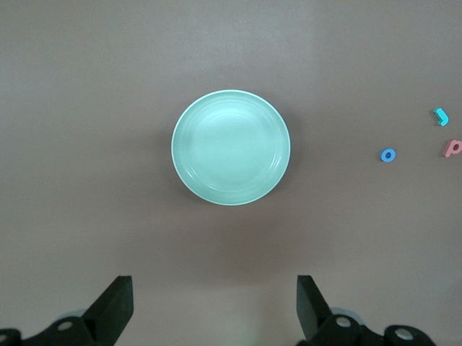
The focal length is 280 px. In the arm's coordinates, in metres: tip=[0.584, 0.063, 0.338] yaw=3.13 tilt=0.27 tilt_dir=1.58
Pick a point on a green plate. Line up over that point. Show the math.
Green plate: at (232, 140)
Where the gripper would land: (225, 142)
Offset right in the picture ≈ 0.012 m
Offset up in the picture ≈ 0.003 m
Picture right, in the arm's axes = (cos(yaw), sin(yaw)) = (cos(3.13), sin(3.13)) = (-1.000, 0.012)
Picture up, in the arm's axes = (-sin(yaw), cos(yaw)) = (-0.012, -1.000)
Move = offset right × picture right + offset up × picture up = 0.012 × (-1.000, 0.012) + 0.003 × (-0.012, -1.000) = (-0.012, -0.003) m
New position = tip + move = (0.584, 0.063) + (-0.012, -0.003) = (0.572, 0.060) m
Length of the move = √((-0.012)² + (-0.003)²) = 0.012 m
Lined up already (within 0.02 m)? 0.012 < 0.02, so yes
